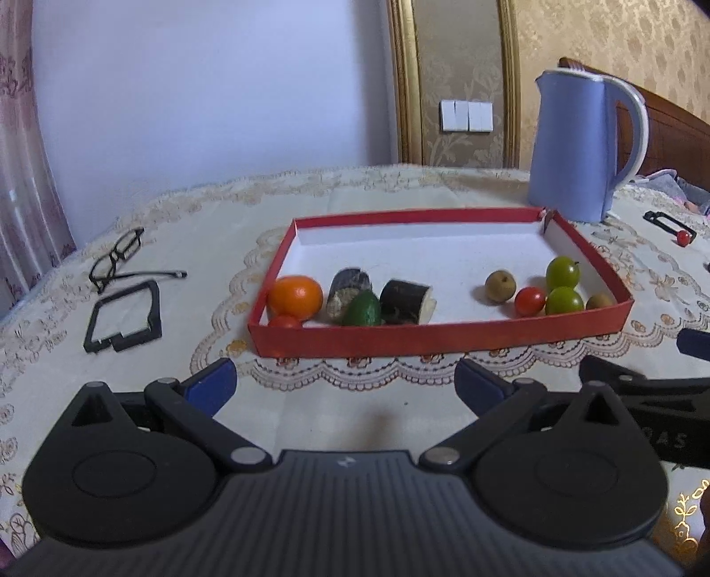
Input: i need to know: does the dark green fruit at (363, 311) go farther from the camera or closer to the camera when it's moved to the tray at (449, 249)?
Output: Farther.
Input: Is the dark green fruit at (363, 311) slimmer than 4 cm?
Output: Yes.
Input: What horizontal direction, left or right, takes the blue kettle to the dark green fruit at (363, 311) in this picture?
Output: Left.
Input: Taking the dark green fruit at (363, 311) as the fixed target, in which direction, right or left, must the red tomato at (531, 299) travel within the frame?
Output: Left.
Input: one word, left or right: which side of the tray at (449, 249) is the blue kettle on in the picture?
Output: Right.
Input: in the photo, does the blue kettle have to go down or up to get to the dark green fruit at (363, 311)?
Output: Down.
